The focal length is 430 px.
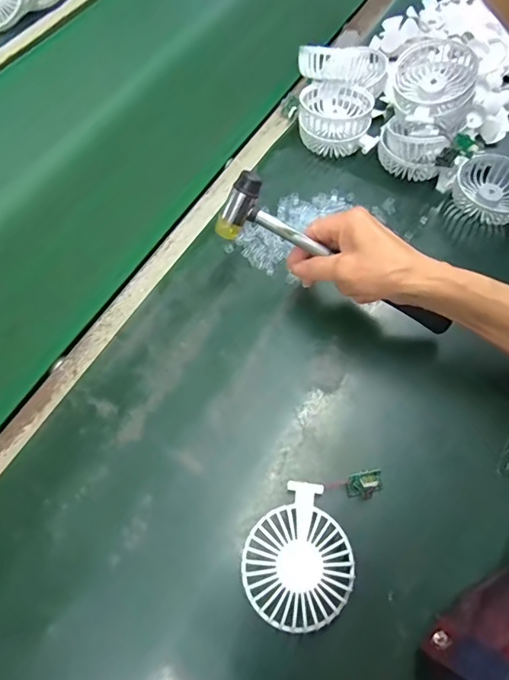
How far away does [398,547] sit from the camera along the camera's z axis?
362mm

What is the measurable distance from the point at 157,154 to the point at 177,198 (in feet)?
0.259

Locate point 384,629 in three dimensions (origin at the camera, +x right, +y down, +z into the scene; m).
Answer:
(0.102, 0.225, 0.341)

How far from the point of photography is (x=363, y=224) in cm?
35.4

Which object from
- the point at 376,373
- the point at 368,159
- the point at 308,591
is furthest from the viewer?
the point at 368,159

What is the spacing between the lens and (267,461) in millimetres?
392

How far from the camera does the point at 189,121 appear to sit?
731 millimetres

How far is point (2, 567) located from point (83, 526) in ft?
0.215

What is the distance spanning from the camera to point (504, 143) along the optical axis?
0.556m

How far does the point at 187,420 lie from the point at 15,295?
50.4cm

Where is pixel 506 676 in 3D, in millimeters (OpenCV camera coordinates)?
(145, 192, 247)

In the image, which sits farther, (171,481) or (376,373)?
(376,373)

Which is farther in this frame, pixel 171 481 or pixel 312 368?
pixel 312 368

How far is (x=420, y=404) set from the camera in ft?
1.340

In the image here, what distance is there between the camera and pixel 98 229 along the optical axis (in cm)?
79.3

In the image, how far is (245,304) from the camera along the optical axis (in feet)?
1.506

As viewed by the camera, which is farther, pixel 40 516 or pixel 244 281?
pixel 244 281

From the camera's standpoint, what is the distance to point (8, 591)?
0.353m

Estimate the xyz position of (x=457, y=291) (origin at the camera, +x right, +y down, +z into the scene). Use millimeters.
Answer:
(162, -39, 337)

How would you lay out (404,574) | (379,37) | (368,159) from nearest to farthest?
(404,574)
(368,159)
(379,37)

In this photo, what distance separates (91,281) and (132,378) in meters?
0.442

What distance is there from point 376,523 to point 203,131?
66.0 centimetres

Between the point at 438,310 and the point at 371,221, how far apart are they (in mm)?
94
